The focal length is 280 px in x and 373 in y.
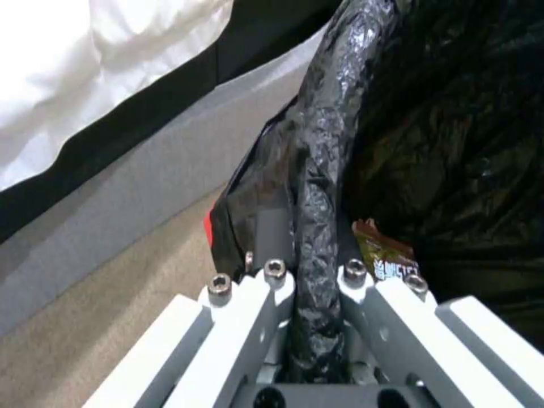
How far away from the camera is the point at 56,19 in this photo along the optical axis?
0.241 m

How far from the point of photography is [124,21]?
292mm

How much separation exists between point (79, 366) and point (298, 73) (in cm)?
64.4

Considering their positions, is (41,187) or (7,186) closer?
(7,186)

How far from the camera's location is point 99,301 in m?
0.495

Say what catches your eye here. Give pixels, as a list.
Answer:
- brown-yellow snack wrapper [386, 257]

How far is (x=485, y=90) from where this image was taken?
178 mm

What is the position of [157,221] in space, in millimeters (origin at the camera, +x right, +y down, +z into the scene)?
(-240, 28, 579)

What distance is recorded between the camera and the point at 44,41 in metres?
0.240

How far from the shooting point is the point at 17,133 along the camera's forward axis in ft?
0.823

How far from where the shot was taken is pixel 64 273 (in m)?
0.470

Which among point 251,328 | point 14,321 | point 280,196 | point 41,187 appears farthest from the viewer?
point 14,321

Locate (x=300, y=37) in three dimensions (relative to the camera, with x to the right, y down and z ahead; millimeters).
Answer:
(73, -324, 716)

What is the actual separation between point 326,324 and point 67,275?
541 millimetres

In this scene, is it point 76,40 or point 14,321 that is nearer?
point 76,40

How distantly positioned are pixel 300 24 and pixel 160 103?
41.3 centimetres

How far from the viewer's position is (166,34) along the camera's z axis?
1.123 feet

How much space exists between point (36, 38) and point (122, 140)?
186 mm
